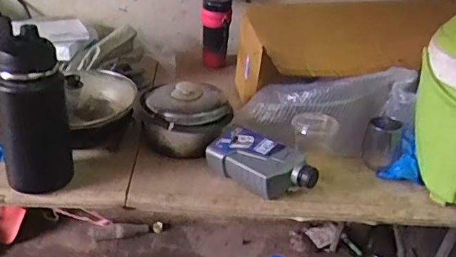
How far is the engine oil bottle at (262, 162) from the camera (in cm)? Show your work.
Opposite edges: (211, 142), (312, 187)
True span ~ 22.3 cm
Span in the image = sqrt((312 - 211)**2 + (187 - 142)**2) = 111 px
Focal length ~ 510 px
Distance = focal length * true span / span in the image = 510 * 22.3 / 111 = 102.5 cm
